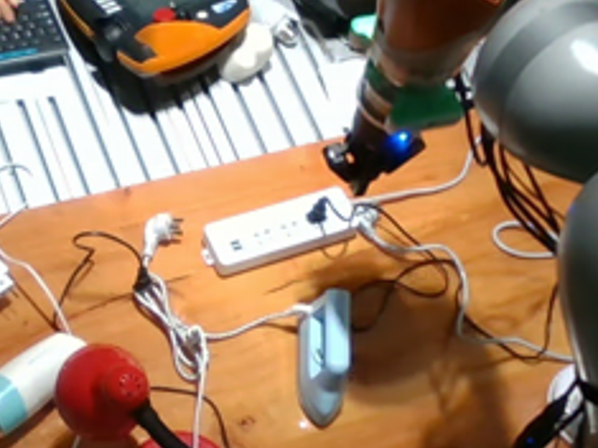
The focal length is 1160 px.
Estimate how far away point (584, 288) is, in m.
0.822
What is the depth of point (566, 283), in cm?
84.1
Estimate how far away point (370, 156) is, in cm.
133.0
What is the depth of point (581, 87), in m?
0.901
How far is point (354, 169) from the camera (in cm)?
137.7
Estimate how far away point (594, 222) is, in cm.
80.8
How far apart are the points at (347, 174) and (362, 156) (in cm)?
3.2
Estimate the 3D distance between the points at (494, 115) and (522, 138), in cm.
4.1
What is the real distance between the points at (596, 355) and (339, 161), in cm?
55.7
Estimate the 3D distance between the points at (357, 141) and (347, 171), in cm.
5.4
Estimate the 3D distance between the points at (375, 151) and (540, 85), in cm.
41.7
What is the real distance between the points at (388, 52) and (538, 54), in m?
0.264
